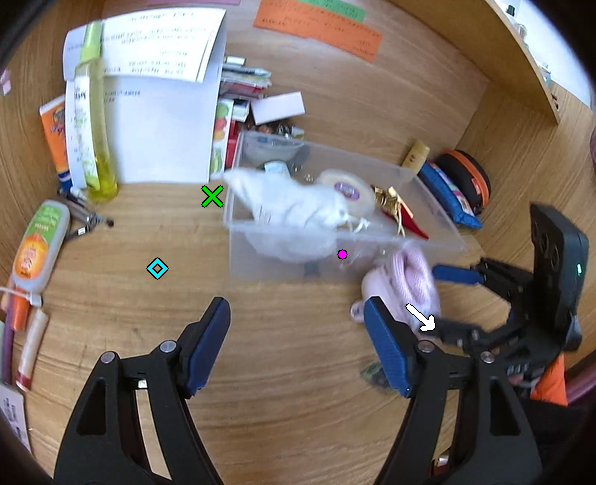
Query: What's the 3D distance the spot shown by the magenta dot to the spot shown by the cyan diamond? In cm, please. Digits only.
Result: 16.9
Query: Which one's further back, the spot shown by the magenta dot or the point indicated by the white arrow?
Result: spot shown by the magenta dot
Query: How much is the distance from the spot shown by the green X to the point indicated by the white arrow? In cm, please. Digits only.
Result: 27.2
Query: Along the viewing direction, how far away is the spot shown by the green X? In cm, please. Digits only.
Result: 26.9
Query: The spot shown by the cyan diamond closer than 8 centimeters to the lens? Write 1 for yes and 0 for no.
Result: 0
